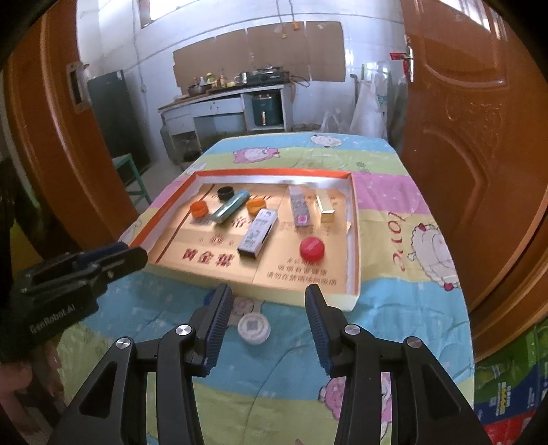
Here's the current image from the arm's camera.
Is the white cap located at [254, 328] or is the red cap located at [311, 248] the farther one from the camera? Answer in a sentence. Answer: Looking at the white cap located at [254, 328] and the red cap located at [311, 248], the one further back is the red cap.
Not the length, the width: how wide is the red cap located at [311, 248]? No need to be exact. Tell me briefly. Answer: The red cap located at [311, 248] measures 3 centimeters across.
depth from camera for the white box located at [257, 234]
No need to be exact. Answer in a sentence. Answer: The camera sees the white box located at [257, 234] at a depth of 27 centimeters.
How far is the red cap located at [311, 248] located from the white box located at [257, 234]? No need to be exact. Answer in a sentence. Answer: Measured point to point, the red cap located at [311, 248] and the white box located at [257, 234] are 7 centimeters apart.
